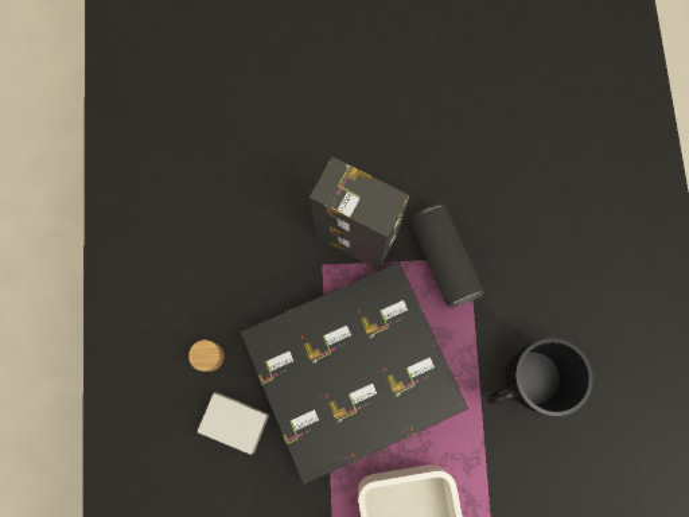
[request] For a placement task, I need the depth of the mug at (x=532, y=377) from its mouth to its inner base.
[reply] ~3.6 inches.
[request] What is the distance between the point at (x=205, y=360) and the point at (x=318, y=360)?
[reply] ~5.8 inches.
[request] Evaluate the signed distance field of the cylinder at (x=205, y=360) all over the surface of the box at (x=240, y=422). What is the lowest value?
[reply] ~1.2 inches.
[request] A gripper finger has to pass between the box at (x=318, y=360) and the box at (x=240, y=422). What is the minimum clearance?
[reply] ~0.4 inches.
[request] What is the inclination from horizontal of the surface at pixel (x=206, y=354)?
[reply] ~0°.
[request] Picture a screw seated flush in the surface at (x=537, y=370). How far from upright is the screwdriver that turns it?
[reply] ~0°.
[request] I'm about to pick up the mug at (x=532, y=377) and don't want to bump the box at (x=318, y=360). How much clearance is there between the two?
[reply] ~1.0 inches.
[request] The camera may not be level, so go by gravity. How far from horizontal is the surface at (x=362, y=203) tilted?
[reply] ~0°.
